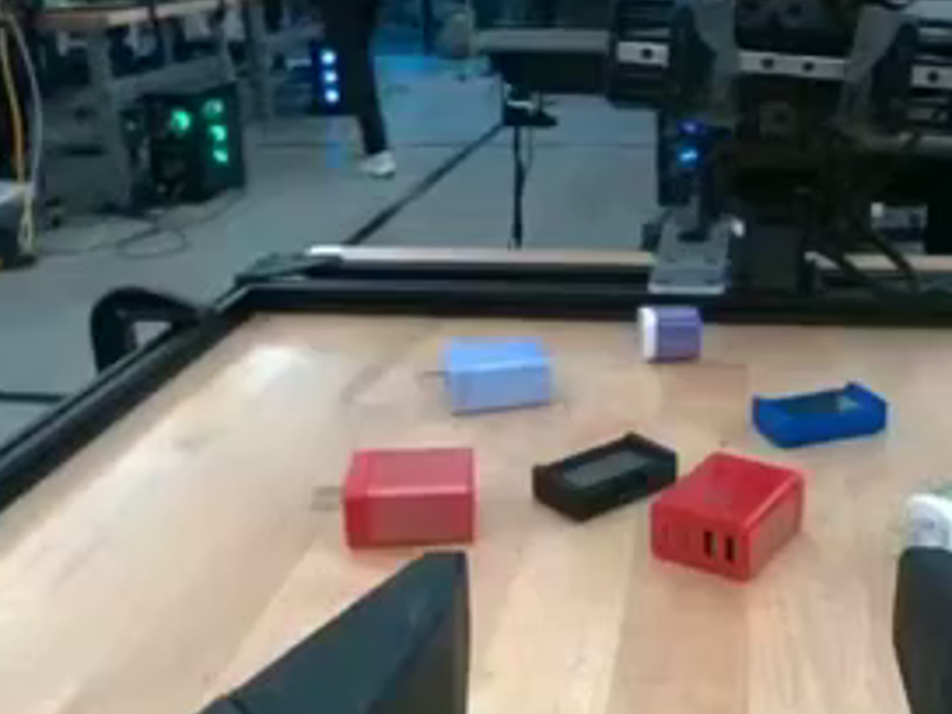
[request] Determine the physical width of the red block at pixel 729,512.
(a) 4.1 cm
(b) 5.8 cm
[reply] (b) 5.8 cm
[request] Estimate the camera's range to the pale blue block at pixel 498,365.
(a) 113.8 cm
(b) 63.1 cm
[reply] (b) 63.1 cm
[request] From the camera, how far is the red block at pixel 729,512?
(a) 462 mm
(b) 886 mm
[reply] (a) 462 mm
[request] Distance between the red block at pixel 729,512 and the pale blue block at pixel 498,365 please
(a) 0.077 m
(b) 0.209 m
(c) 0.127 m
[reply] (b) 0.209 m
